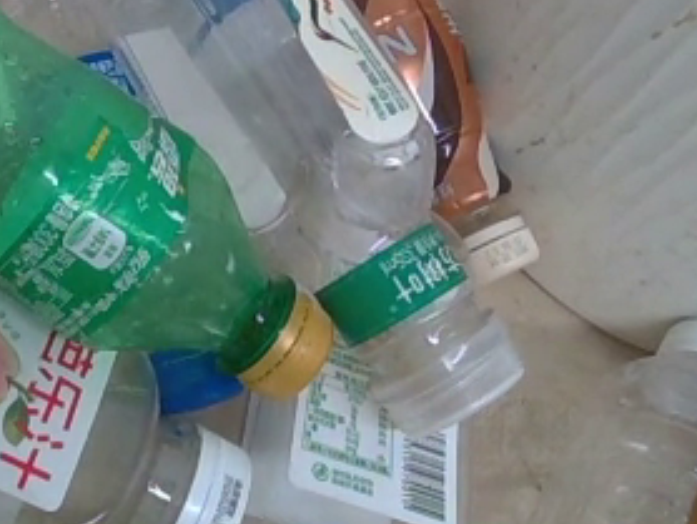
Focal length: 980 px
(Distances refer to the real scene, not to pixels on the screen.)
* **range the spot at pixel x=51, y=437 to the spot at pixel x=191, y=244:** 5.9 centimetres
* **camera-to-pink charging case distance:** not in view
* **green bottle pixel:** x=13, y=166
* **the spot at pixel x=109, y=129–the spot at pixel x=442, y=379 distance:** 11.3 centimetres
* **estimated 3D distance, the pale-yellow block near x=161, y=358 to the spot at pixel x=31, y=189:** not found
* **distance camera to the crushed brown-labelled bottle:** 37.6 centimetres
